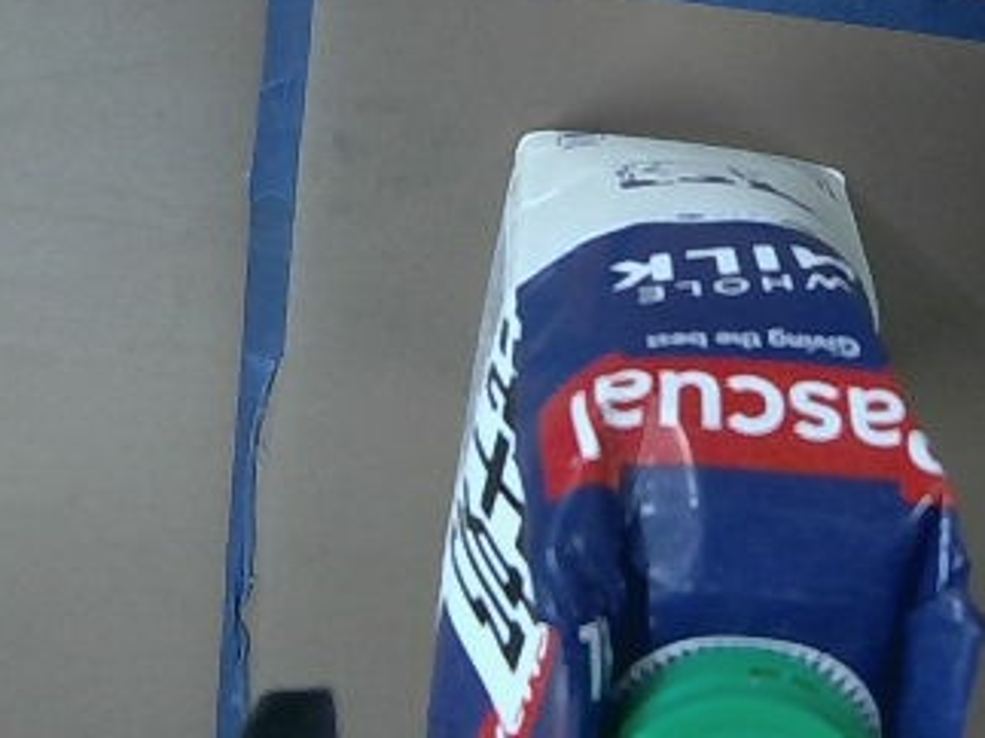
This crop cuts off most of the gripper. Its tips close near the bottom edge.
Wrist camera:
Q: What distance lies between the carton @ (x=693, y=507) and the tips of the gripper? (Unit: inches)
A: 1.0 inches
